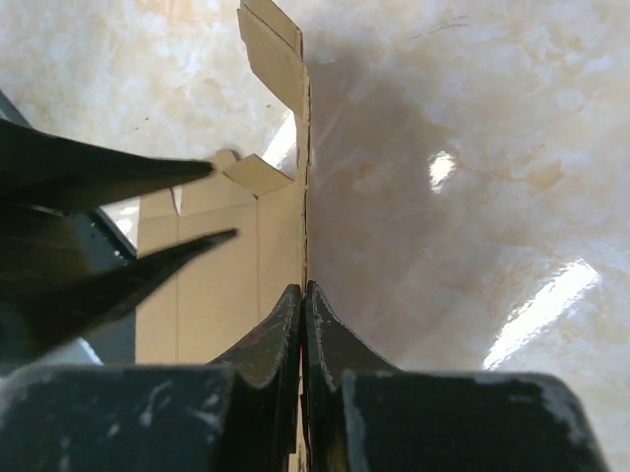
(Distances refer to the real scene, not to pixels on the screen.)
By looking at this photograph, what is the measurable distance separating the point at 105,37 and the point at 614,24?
1.333 ft

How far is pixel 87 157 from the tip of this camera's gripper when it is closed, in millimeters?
103

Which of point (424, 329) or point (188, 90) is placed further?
point (188, 90)

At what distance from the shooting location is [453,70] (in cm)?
24.5

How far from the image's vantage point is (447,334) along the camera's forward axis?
0.268 metres

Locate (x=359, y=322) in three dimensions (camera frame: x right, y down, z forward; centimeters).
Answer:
(3.4, 6.3, 29.4)

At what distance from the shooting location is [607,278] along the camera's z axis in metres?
0.224

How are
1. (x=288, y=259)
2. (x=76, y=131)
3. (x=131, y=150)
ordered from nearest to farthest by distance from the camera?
(x=288, y=259) → (x=131, y=150) → (x=76, y=131)

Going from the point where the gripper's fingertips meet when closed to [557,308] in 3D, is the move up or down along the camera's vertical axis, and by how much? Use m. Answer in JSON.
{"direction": "down", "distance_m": 0.023}

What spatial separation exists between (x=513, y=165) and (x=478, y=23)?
0.298ft

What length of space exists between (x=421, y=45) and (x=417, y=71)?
0.016 metres

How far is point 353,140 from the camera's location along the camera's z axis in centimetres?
27.8

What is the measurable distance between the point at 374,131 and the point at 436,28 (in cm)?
7.5

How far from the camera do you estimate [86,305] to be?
13.7 cm

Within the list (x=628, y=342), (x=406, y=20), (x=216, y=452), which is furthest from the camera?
(x=406, y=20)

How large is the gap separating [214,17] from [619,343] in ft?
1.215

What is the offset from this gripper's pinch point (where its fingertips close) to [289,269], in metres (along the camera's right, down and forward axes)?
(-0.016, 0.004, 0.158)

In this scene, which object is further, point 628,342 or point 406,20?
point 406,20

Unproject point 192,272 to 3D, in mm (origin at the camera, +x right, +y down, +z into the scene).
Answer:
(-109, 30, 343)

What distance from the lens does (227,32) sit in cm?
31.1

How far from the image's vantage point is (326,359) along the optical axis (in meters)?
0.079

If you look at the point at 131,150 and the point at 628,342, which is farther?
the point at 131,150

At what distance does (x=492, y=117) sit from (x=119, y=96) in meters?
0.333

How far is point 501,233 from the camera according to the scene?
24.5 cm

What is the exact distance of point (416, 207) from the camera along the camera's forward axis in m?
0.266

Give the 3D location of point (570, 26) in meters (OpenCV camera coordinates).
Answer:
(0.145, -0.121, 0.217)

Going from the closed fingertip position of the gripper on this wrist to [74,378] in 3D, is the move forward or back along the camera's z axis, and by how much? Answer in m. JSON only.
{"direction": "back", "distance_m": 0.116}
